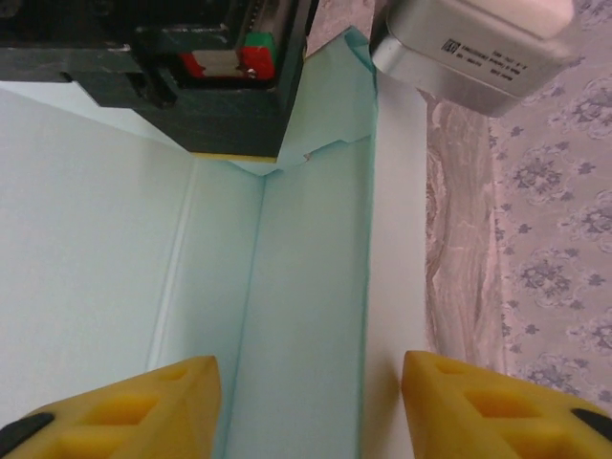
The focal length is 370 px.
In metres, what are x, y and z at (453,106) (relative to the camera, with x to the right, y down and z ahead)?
(0.152, -0.128, 0.385)

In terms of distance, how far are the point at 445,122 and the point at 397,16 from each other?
1.051ft

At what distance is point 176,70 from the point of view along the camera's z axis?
0.077 meters

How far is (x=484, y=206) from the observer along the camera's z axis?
0.409m

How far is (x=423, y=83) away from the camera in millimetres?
95

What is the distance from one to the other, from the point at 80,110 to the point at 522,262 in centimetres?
45.5

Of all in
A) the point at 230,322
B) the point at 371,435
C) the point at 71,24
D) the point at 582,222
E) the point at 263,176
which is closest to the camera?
the point at 71,24

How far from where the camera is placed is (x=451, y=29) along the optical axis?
0.080 meters

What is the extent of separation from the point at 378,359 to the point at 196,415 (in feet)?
0.159

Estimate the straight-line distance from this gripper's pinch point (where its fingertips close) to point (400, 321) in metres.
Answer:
0.032

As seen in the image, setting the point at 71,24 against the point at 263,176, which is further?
the point at 263,176

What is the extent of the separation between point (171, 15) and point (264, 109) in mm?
25

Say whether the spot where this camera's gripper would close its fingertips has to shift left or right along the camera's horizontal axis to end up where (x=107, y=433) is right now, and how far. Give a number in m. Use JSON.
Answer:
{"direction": "left", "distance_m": 0.033}

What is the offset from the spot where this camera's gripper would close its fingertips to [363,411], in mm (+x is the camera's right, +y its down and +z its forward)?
(13, 10, 0)

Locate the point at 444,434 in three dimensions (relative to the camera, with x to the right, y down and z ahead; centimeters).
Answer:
(2.5, 3.7, 6.7)

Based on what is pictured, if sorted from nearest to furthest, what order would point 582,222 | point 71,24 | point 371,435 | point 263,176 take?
1. point 71,24
2. point 371,435
3. point 263,176
4. point 582,222

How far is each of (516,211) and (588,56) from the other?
0.568 ft

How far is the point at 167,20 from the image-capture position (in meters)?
0.066

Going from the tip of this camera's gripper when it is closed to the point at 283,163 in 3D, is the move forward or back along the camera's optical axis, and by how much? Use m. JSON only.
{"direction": "forward", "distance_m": 0.081}

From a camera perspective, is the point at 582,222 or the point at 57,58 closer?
the point at 57,58

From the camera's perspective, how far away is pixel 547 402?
0.212 ft

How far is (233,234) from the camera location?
177 millimetres

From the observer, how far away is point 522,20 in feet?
0.250

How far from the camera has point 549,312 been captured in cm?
41.1

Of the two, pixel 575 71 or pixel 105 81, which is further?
pixel 575 71

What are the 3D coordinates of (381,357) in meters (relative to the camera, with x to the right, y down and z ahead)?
(0.020, 0.035, 0.101)

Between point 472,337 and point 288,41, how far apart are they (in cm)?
37.1
